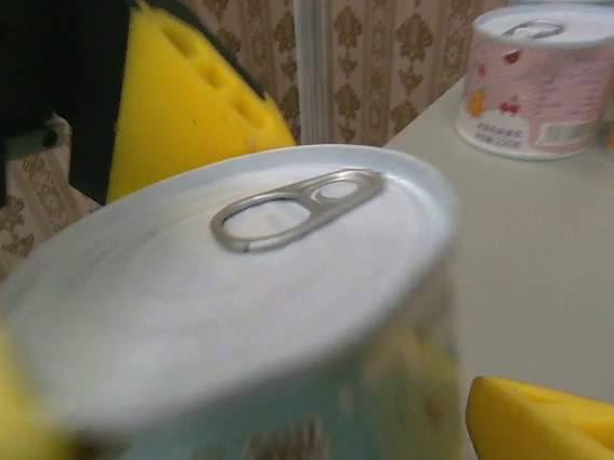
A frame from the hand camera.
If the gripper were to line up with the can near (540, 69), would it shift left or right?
right
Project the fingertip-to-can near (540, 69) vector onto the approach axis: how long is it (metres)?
0.149
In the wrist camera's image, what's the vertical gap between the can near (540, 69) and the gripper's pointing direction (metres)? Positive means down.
-0.061
